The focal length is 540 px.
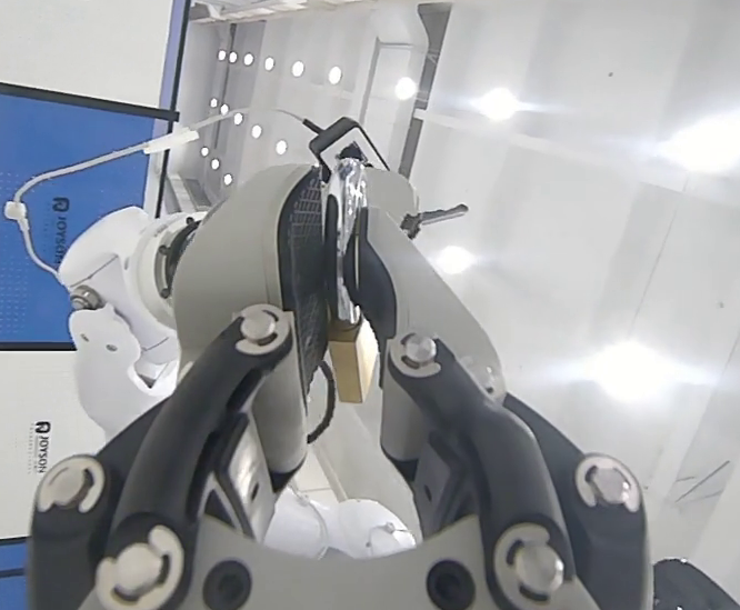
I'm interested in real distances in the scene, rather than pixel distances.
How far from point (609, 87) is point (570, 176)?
3.410 ft

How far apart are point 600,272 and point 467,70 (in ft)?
11.511

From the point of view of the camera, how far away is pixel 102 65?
2.589 m

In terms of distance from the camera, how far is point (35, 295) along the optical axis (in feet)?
10.886

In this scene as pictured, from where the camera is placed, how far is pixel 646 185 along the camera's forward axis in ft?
17.187

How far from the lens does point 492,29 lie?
6786 mm

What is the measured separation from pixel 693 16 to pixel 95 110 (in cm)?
533.0

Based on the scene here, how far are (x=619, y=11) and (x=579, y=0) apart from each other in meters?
0.581

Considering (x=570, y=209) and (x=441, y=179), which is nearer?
(x=570, y=209)

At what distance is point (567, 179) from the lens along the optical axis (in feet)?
19.618

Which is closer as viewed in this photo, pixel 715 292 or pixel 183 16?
pixel 183 16

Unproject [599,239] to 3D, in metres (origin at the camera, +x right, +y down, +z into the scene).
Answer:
(2.458, -0.698, 5.701)

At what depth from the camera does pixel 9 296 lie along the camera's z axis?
10.784ft

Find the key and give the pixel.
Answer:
(439, 216)

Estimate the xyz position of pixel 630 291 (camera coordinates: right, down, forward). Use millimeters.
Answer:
(2623, -134, 5433)

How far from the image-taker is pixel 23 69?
2466 mm

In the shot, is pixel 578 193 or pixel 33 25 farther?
pixel 578 193

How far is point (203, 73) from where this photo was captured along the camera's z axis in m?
9.162
